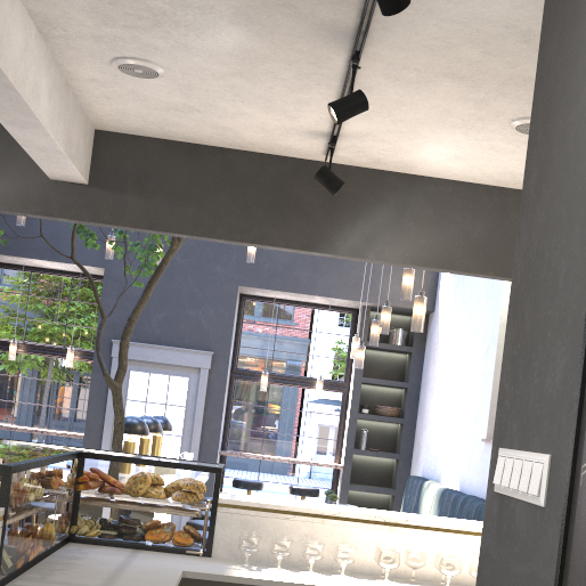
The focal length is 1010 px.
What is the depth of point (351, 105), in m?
3.792
